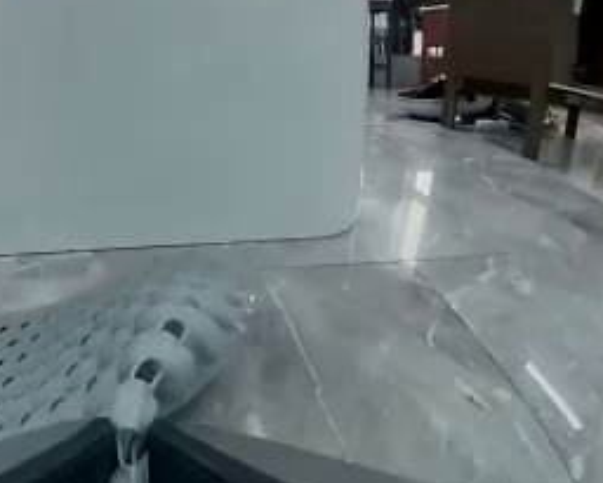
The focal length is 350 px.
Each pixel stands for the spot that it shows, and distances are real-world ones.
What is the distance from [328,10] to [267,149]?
0.165m

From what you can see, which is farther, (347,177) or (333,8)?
(347,177)

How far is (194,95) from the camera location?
1.166ft

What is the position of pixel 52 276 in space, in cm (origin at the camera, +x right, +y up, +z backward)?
(-27.2, -4.2, -33.2)

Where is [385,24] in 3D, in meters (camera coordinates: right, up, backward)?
(0.886, 1.918, -3.208)

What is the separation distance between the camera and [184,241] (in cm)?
42.3

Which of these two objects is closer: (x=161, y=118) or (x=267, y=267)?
(x=161, y=118)

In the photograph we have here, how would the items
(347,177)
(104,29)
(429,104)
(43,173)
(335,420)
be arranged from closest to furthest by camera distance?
(335,420) < (104,29) < (43,173) < (347,177) < (429,104)

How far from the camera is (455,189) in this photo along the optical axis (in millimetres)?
709

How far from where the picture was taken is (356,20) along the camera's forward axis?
15.17 inches

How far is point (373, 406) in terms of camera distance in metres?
0.257

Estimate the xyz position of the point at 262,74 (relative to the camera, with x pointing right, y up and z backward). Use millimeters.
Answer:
(-31, 177, -370)

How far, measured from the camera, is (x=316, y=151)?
1.401ft

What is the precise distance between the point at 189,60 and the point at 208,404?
1.067 feet

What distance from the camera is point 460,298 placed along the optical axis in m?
0.390

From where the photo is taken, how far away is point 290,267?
0.409 m

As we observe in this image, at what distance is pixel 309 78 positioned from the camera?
38.9 cm

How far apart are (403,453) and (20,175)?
1.496 feet

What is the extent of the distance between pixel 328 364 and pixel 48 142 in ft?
1.195

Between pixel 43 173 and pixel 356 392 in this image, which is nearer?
pixel 356 392

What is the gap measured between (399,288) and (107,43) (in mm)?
393

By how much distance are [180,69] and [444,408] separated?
379mm

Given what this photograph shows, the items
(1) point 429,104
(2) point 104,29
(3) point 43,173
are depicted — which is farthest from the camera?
(1) point 429,104
